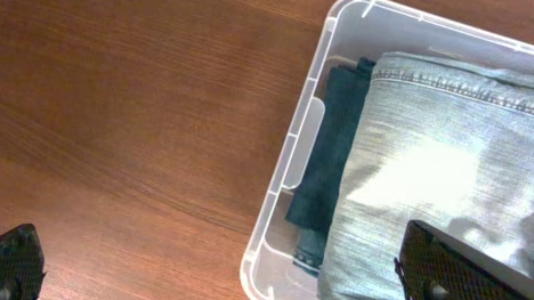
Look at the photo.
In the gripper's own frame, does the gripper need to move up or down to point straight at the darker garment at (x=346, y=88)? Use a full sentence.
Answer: To aim directly at the darker garment at (x=346, y=88), the end effector must shift, in its own frame, down.
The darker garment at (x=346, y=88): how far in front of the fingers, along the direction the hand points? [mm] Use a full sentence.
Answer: In the pointing direction, the distance still to close between the jaws and the darker garment at (x=346, y=88) is 296 mm.
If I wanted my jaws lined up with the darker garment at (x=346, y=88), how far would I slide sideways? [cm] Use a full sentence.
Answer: For the fingers to line up with the darker garment at (x=346, y=88), the hand should shift 13.0 cm to the right.
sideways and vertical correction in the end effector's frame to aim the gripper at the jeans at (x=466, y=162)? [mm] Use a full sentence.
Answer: The in-plane displacement from the gripper axis to the jeans at (x=466, y=162) amounts to 215 mm to the right and 112 mm down.
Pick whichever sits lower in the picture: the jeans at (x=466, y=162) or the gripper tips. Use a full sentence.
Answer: The gripper tips are lower in the picture.
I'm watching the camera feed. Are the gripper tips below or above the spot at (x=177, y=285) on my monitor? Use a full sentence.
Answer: In the camera image, the gripper tips are above the spot at (x=177, y=285).
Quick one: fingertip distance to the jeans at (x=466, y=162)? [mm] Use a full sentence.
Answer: Measured at the fingertips, my distance to the jeans at (x=466, y=162) is 316 mm.
